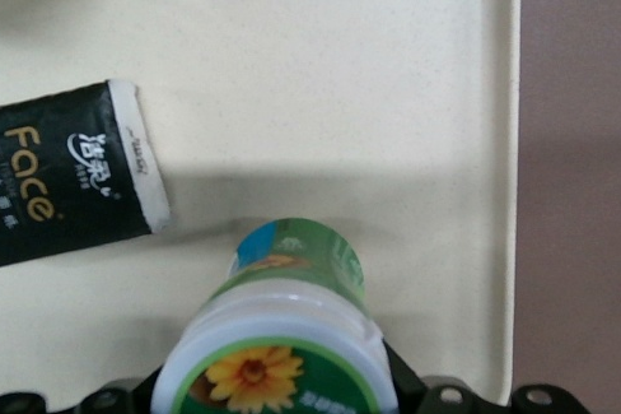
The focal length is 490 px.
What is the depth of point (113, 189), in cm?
15.9
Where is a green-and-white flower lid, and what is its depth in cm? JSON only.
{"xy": [279, 384], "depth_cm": 10.4}
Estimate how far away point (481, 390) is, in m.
0.20
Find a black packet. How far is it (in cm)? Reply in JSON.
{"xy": [41, 173], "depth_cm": 15.9}
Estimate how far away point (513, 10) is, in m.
0.18
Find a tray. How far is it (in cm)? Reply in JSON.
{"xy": [332, 59], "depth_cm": 18.0}
